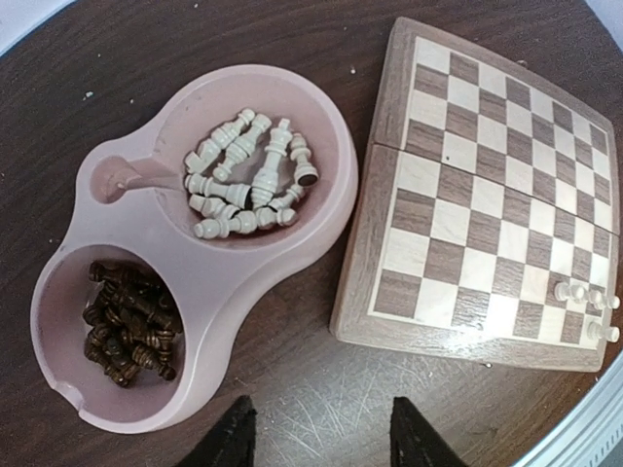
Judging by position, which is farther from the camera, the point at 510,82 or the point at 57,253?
the point at 510,82

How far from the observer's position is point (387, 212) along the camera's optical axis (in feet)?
0.742

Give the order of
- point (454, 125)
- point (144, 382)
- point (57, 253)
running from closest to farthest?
point (57, 253), point (144, 382), point (454, 125)

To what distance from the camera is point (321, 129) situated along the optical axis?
0.215 m

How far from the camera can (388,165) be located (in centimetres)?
23.0

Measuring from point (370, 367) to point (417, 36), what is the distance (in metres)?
0.286

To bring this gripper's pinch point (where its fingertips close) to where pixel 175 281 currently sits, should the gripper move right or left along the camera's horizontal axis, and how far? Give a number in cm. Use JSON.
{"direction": "left", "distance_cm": 8.8}

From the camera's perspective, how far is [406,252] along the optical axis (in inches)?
8.85

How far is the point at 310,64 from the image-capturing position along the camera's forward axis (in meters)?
0.260

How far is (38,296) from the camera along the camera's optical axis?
0.554ft

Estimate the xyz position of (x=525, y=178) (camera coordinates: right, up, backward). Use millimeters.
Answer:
(176, 55, -241)

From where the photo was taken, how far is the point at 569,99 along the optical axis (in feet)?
0.859

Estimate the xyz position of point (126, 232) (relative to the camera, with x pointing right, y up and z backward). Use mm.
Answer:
(-123, 7, -183)

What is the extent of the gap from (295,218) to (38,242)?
24.0cm

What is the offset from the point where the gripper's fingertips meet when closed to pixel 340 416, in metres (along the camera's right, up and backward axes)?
(0.014, -0.083, -0.139)

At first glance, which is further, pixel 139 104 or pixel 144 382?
pixel 139 104

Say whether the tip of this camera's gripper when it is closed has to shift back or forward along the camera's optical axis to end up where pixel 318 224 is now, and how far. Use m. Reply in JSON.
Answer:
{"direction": "forward", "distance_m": 0.102}

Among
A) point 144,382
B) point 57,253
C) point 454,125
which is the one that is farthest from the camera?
point 454,125

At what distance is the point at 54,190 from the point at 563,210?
1.525ft

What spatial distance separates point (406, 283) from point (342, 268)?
5.0cm

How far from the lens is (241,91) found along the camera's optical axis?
8.46 inches

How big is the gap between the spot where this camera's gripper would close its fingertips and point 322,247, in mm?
139

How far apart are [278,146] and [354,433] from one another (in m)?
0.228

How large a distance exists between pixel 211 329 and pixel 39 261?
7.62 inches

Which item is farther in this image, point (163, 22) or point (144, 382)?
point (163, 22)

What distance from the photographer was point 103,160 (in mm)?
186

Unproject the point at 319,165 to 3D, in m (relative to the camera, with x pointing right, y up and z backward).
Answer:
(0.000, 0.054, -0.225)
